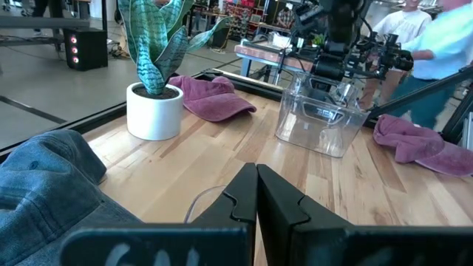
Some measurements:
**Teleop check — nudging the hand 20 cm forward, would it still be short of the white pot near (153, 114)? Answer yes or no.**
Yes.

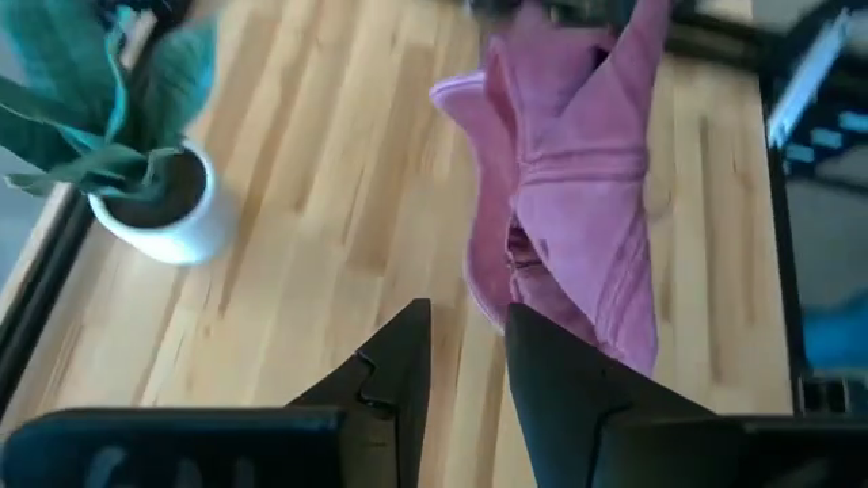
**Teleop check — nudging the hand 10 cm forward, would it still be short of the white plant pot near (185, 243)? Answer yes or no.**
Yes.

